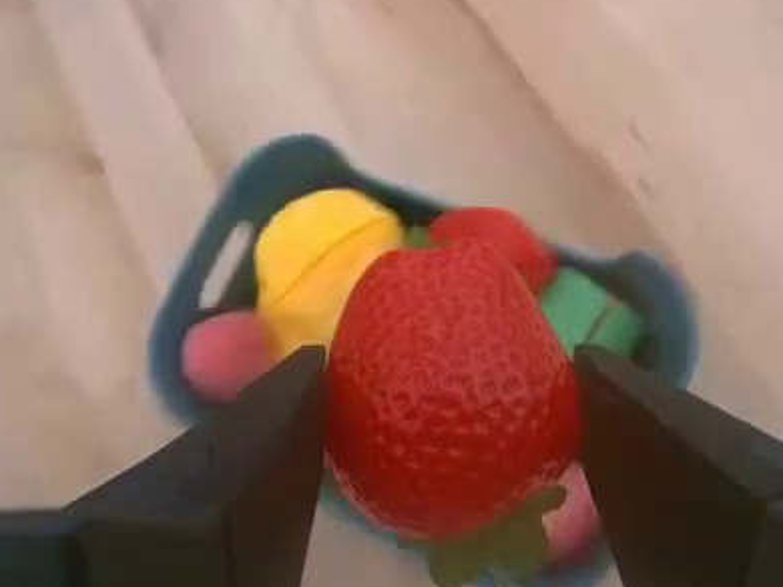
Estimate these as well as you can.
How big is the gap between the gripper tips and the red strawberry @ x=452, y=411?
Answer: 0.7 in
